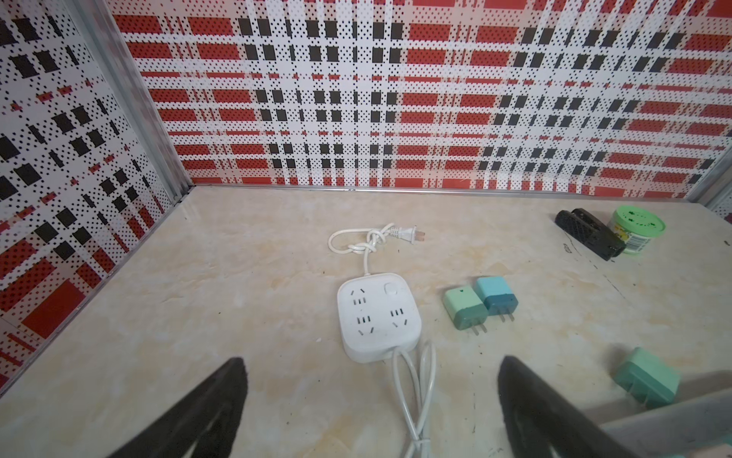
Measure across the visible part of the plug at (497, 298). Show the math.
Actual span ≈ 4.4 cm
Endpoints: (484, 305), (512, 291)
Span in pixels = sqrt((512 - 484)^2 + (305 - 291)^2) = 31 px
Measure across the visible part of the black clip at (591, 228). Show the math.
Actual span ≈ 4.9 cm
Endpoints: (582, 243), (598, 220)
Span in pixels = sqrt((598 - 582)^2 + (243 - 220)^2) = 28 px
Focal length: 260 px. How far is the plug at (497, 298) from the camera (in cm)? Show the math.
Distance = focal length * actual span / span in pixels = 260 * 4.4 / 31 = 36.9 cm
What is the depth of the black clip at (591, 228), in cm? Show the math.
Distance = focal length * actual span / span in pixels = 260 * 4.9 / 28 = 45.5 cm
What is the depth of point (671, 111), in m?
0.51
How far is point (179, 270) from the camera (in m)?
0.40
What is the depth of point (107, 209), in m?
0.44
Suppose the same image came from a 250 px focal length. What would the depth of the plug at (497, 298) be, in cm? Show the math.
Distance = focal length * actual span / span in pixels = 250 * 4.4 / 31 = 35.5 cm
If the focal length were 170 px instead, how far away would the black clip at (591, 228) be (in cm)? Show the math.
Distance = focal length * actual span / span in pixels = 170 * 4.9 / 28 = 29.8 cm
